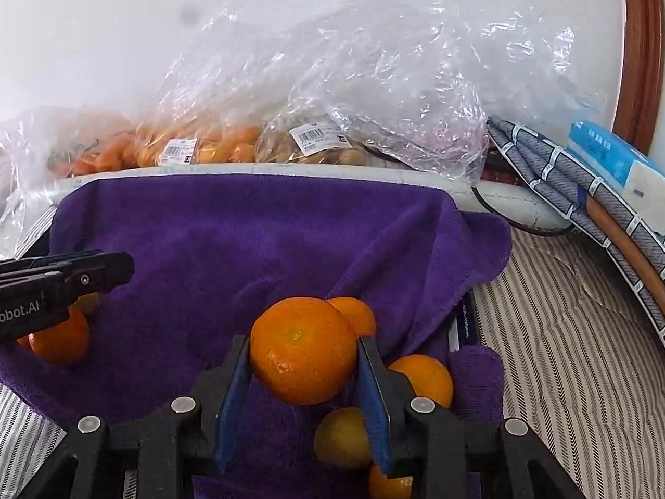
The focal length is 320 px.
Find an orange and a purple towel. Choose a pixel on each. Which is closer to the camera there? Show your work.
Orange: pixel (303, 346), depth ≈ 10.2 cm
Purple towel: pixel (219, 247), depth ≈ 22.2 cm
Depths: 10.2 < 22.2
Closer to the camera: orange
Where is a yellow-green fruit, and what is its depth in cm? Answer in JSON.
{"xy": [341, 440], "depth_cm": 10.6}
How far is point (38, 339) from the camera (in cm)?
13.4
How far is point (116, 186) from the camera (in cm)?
26.6
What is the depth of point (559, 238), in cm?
22.1
